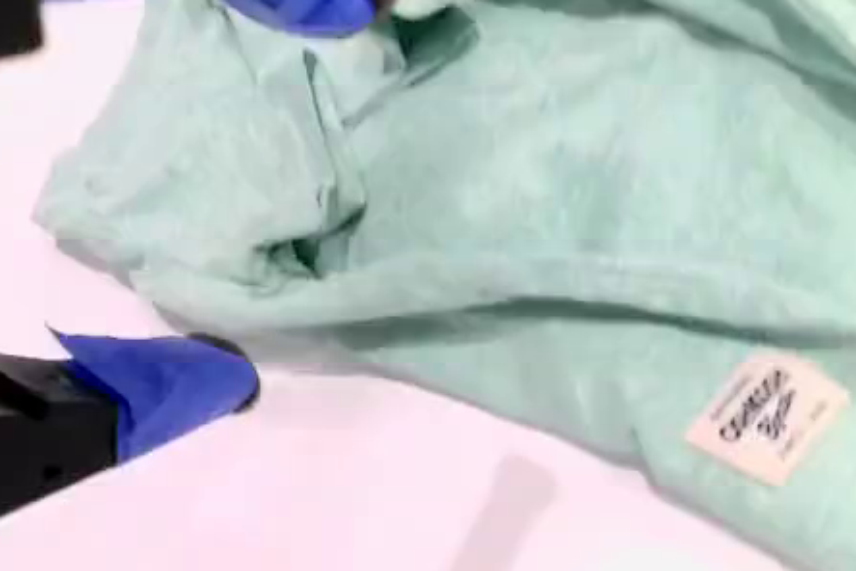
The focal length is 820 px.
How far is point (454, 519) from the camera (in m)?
0.20
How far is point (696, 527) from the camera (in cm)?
17.5
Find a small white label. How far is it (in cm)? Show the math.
Position in the image: (777, 404)
Edge pixels: (731, 463), (809, 365)
Size in pixels = √((809 − 731)² + (463 − 365)²) = 125 px
True size ≈ 2.5 cm
Depth = focal length × true size / size in pixels = 820 × 2.5 / 125 = 16.4 cm
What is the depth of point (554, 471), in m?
0.19
